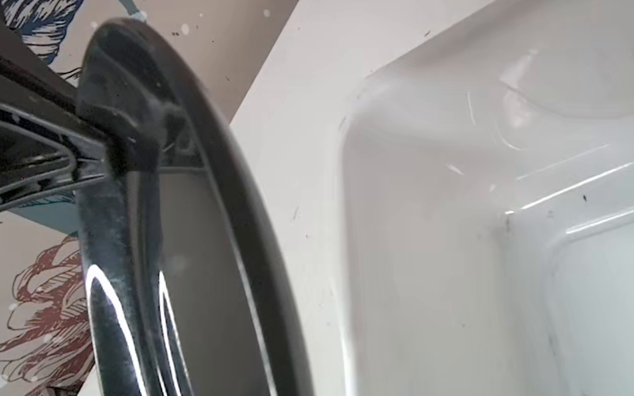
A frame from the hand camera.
<question>Give me the range from the camera to the surface at column 146, row 235. Answer in inches. A rough figure will do.</question>
<answer>approx. 6 inches</answer>
<question>Can you tell how much farther the camera is from the surface at column 149, row 339 than from the surface at column 210, row 118? Answer in inches. A rough figure will do.</question>
<answer>approx. 3 inches</answer>
<question>I'd like to know which is nearer the camera: the surface at column 145, row 318 or the surface at column 494, row 124.</question>
<answer>the surface at column 145, row 318</answer>
<question>Measured from the camera, is the surface at column 390, row 85 farther than the surface at column 509, row 261?</question>
<answer>no</answer>
<question>how far apart the surface at column 146, row 235 and the surface at column 210, row 118
Answer in inches. A rough figure will do.</question>
<answer>approx. 3 inches</answer>
